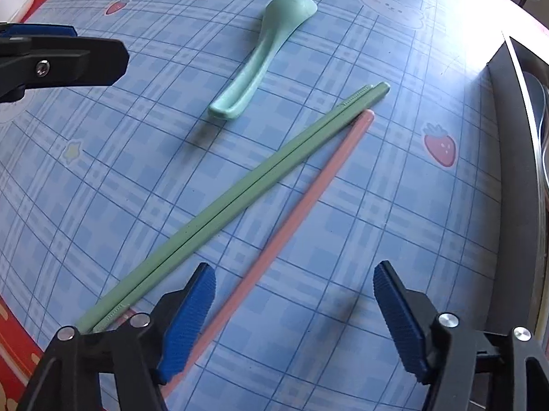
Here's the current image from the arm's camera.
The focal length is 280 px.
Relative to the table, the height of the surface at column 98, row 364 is 6.0 centimetres.
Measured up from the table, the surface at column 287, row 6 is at 1.8 centimetres.
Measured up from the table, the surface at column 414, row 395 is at 0.0 centimetres.
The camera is 13.3 centimetres above the table.
